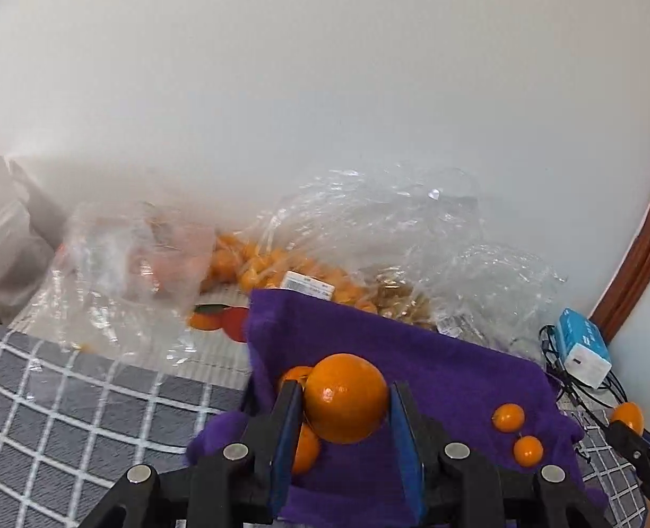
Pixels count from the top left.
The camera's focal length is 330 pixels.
Question: Estimate the camera's range to the purple towel at <457, 379>.
Answer: about 32.7 centimetres

Question: what is distance of point <181, 450> to the camera
Answer: about 18.9 centimetres

Question: How far is point <152, 108> from where the picture was taken?
Answer: about 35.6 centimetres

Question: distance camera point <334, 356>
Answer: about 11.7 centimetres

Question: Assess if point <398, 266> is at a larger distance from the camera than point <578, 268>.
Answer: no

